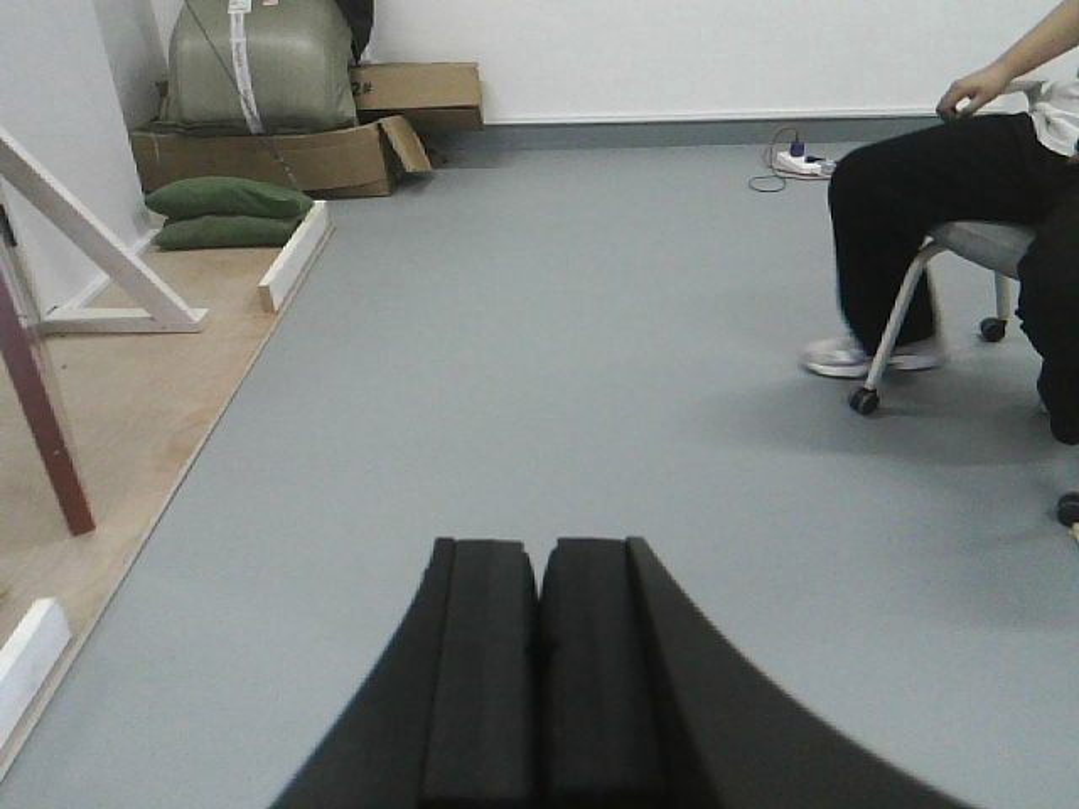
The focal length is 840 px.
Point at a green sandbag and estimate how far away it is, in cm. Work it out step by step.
Position in the image: (193, 198)
Endpoints: (147, 197), (307, 197)
Size in the image = 307 − 147 = 160 px
Physical size ≈ 46.8 cm
Depth = focal length × physical size ÷ size in the image = 840 × 46.8 ÷ 160 = 245.7 cm
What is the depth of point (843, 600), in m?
1.325
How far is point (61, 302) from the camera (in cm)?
219.4
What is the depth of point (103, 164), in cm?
240.7
